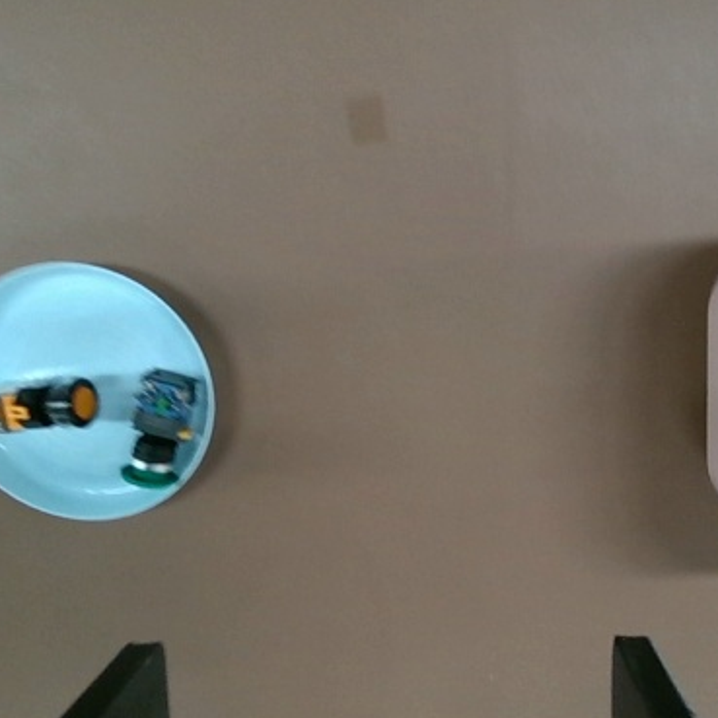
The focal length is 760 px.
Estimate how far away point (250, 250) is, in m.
0.521
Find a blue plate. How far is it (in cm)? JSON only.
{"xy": [49, 322], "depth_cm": 52.8}
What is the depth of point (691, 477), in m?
0.567
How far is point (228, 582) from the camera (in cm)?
58.0
